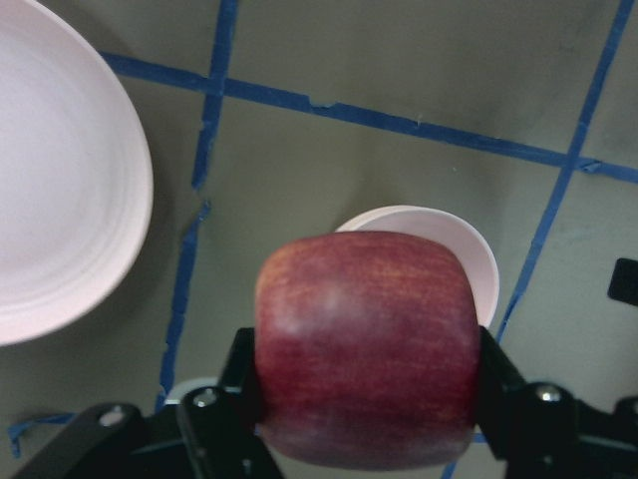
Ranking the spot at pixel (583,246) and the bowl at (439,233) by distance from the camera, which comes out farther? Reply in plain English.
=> Checking the spot at pixel (583,246) against the bowl at (439,233), the farther from the camera turns out to be the spot at pixel (583,246).
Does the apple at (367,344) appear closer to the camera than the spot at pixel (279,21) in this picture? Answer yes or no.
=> yes
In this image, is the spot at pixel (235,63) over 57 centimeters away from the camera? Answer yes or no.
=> no
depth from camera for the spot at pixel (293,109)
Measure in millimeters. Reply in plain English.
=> The spot at pixel (293,109) is at a depth of 279 millimeters.
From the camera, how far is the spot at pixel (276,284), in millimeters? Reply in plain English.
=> The distance from the camera to the spot at pixel (276,284) is 141 millimeters.
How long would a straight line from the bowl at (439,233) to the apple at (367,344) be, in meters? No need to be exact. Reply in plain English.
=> Taking depth into account, the bowl at (439,233) and the apple at (367,344) are 0.17 meters apart.
